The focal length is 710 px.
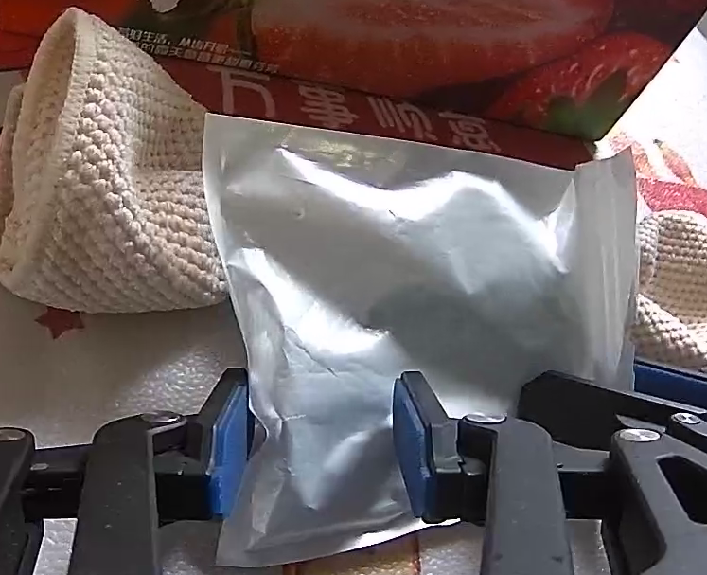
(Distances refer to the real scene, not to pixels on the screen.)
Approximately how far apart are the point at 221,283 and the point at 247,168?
0.093ft

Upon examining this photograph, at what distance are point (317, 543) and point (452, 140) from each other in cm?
18.1

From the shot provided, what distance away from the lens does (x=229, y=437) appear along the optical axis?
0.384 feet

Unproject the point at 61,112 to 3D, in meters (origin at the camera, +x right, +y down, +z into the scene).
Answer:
(-0.060, -0.035, 0.132)

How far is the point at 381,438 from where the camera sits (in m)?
0.15

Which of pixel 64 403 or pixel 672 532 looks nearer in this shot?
pixel 672 532

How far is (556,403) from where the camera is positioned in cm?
17.2

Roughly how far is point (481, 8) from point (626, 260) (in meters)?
0.12

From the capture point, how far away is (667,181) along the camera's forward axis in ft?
1.16

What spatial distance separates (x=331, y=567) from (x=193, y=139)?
102 mm

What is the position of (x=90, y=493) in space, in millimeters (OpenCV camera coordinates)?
(-33, 27, 83)

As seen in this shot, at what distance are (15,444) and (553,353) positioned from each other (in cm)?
13.3

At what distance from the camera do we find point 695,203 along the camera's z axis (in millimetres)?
352

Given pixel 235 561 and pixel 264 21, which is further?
pixel 264 21

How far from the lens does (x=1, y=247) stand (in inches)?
5.55

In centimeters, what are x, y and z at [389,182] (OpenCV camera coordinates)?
(0.9, -2.6, 17.6)

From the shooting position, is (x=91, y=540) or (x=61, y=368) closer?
(x=91, y=540)

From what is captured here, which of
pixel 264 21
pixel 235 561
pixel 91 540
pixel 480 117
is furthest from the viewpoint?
pixel 480 117

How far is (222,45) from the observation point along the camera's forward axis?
0.23 metres

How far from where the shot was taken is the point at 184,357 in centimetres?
16.6

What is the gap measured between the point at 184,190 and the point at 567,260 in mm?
99

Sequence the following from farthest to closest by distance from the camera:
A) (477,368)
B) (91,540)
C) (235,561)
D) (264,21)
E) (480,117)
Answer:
(480,117)
(264,21)
(477,368)
(235,561)
(91,540)

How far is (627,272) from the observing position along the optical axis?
0.17 m
